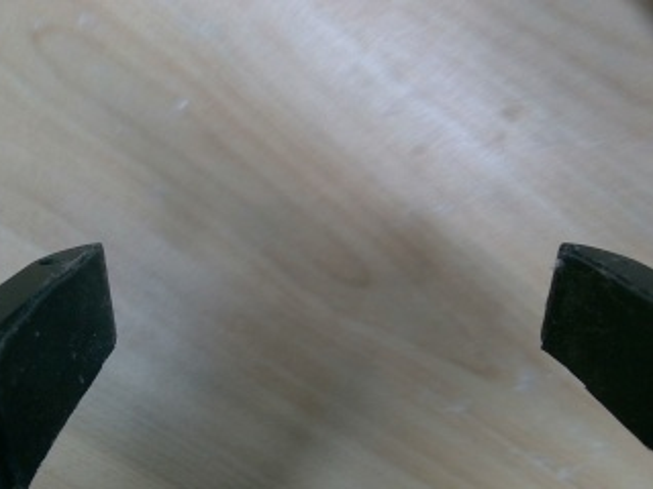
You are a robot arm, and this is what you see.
Q: Find the distance between the point at (356,155) and the point at (566,412).
A) 6 cm
B) 9 cm
C) 13 cm
A: B)
Q: Need depth of the point at (558,312) from the camera.
A) 3 cm
B) 5 cm
C) 9 cm
A: C)
Q: What distance is the point at (1,88) from the camera at?
A) 16 cm
B) 6 cm
C) 10 cm
D) 27 cm
A: C)
Q: How far is the point at (3,278) located from the point at (543,219)?
A) 14 cm
B) 8 cm
A: A)
Q: How far from the camera would you say the point at (3,278) is?
A) 11 cm
B) 19 cm
C) 33 cm
D) 6 cm
A: A)
